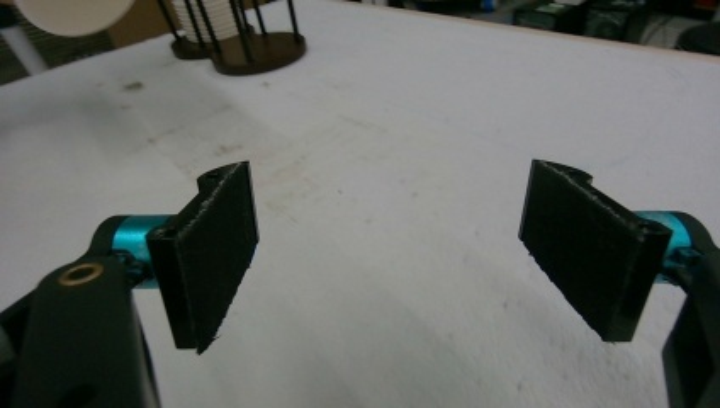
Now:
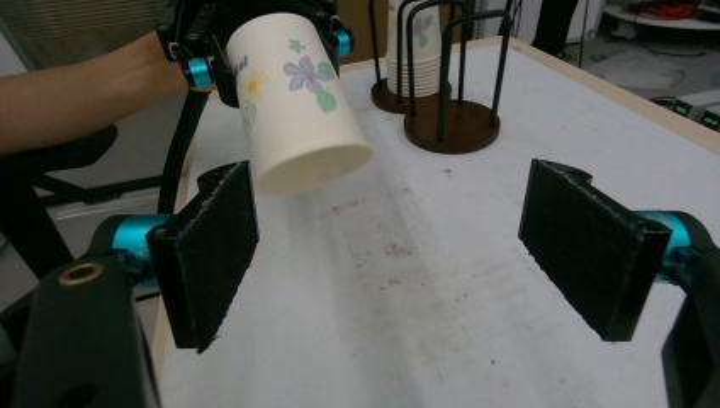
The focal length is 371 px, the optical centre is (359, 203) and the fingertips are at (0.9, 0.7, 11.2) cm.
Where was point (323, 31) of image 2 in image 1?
out of view
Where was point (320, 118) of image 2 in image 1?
out of view
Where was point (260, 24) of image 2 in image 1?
out of view
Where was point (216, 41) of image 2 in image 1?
out of view
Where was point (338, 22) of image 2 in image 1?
out of view
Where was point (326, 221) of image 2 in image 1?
[143, 152]
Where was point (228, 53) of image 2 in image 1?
out of view
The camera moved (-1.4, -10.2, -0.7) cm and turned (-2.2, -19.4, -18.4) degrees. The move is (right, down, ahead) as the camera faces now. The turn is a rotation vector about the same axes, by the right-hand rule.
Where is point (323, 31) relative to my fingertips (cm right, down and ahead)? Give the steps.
In image 1: out of view, so can't triangulate
Depth by eye ≈ 24.0 cm
Right of the camera = (x - centre x) · depth / focal length = (323 - 359) · 24.0 / 371 = -2.3 cm
Down from the camera = (y - centre y) · depth / focal length = (31 - 203) · 24.0 / 371 = -11.1 cm
From the fingertips = (right, down, depth) - fingertips = (-2.3, -11.1, 24.0) - (0.9, 0.7, 11.2) = (-3.2, -11.8, 12.8) cm
Would closing now pinch that exact spot? no
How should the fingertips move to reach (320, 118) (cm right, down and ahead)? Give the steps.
In image 1: out of view, so can't triangulate
Depth by eye ≈ 17.8 cm
Right of the camera = (x - centre x) · depth / focal length = (320 - 359) · 17.8 / 371 = -1.9 cm
Down from the camera = (y - centre y) · depth / focal length = (118 - 203) · 17.8 / 371 = -4.1 cm
From the fingertips = (right, down, depth) - fingertips = (-1.9, -4.1, 17.8) - (0.9, 0.7, 11.2) = (-2.8, -4.8, 6.6) cm
Would closing now pinch that exact spot? no
